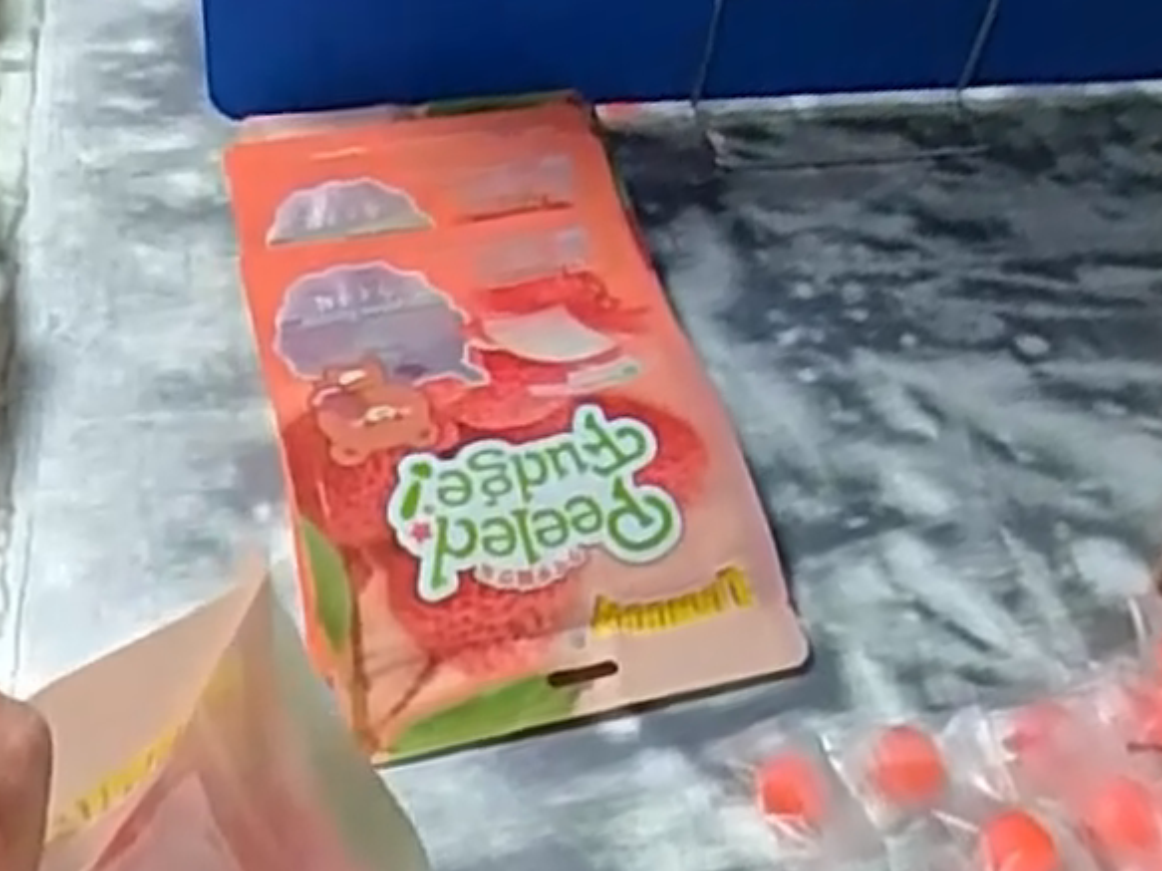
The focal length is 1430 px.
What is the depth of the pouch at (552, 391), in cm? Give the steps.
Endpoints: (439, 113), (578, 720)
Real size ≈ 23.4 cm
Size in pixels = √((578 - 439)² + (720 - 113)²) = 623 px
Distance = focal length × real size / size in pixels = 1430 × 23.4 / 623 = 53.7 cm
